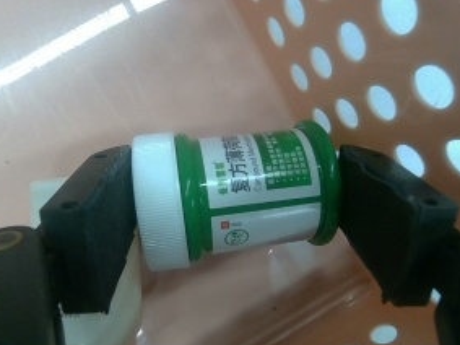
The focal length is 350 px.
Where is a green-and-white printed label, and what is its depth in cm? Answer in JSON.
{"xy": [259, 165], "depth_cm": 8.7}
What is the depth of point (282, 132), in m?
0.095
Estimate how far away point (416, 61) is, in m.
0.064
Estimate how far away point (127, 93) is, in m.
0.123
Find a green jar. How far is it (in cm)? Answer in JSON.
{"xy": [236, 192], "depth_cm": 8.5}
